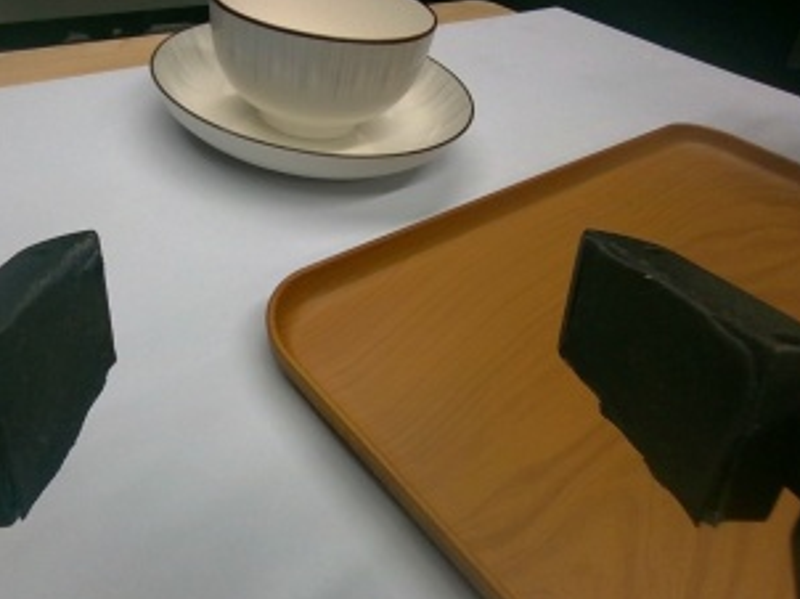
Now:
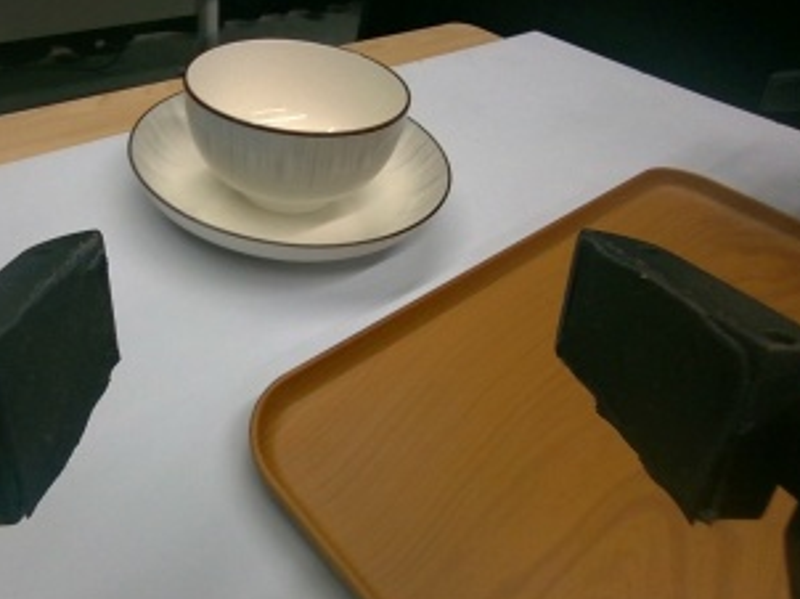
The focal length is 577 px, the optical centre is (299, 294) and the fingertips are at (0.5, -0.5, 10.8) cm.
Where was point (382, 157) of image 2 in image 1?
[405, 83]
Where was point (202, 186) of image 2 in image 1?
[225, 111]
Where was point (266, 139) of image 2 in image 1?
[290, 46]
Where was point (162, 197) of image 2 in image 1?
[184, 106]
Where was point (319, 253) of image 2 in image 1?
[339, 165]
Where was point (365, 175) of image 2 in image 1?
[387, 98]
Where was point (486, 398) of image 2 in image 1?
[501, 311]
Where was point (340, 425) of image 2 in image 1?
[358, 322]
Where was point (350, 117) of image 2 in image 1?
[374, 31]
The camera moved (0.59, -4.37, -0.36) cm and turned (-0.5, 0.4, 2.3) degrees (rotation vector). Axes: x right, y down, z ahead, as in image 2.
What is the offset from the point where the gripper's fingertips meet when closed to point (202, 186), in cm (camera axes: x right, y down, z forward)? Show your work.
Match in image 1: (225, 111)
Lens distortion: small
Corrected for the turn = (225, 111) rotated by (0.5, -0.4, -2.3) degrees = (213, 108)
Disparity in y = 108 - 186 = -78 px
Pixels from centre = 108 - 294 = -186 px
Depth = (focal length × move down - pixels from centre × move ahead) / disparity = (577 × (-4.37) - (-186) × (-0.36)) / (-78) = (-2521.49 - 66.96) / (-78) = -2588.45 / (-78) = 33.2 cm
Right of the camera = (x - centre x) × depth / focal length = (202 - 299) × 33.2 / 577 = -5.6 cm
Down from the camera = (y - centre y) × depth / focal length = (186 - 294) × 33.2 / 577 = -6.2 cm
From the fingertips = (right, down, depth) - fingertips = (-5.6, -6.2, 33.2) - (0.5, -0.5, 10.8) = (-6.1, -5.7, 22.4) cm
Would closing now pinch that exact spot? no
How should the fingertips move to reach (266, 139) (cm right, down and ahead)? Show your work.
Match in image 1: (290, 46)
Lens distortion: small
Corrected for the turn = (290, 46) rotated by (0.5, -0.4, -2.3) degrees = (276, 41)
Disparity in y = 41 - 139 = -98 px
Pixels from centre = 41 - 294 = -253 px
Depth = (focal length × move down - pixels from centre × move ahead) / disparity = (577 × (-4.37) - (-253) × (-0.36)) / (-98) = (-2521.49 - 91.08) / (-98) = -2612.57 / (-98) = 26.7 cm
Right of the camera = (x - centre x) × depth / focal length = (266 - 299) × 26.7 / 577 = -1.5 cm
Down from the camera = (y - centre y) × depth / focal length = (139 - 294) × 26.7 / 577 = -7.2 cm
From the fingertips = (right, down, depth) - fingertips = (-1.5, -7.2, 26.7) - (0.5, -0.5, 10.8) = (-2.0, -6.7, 15.9) cm
Would closing now pinch that exact spot? no
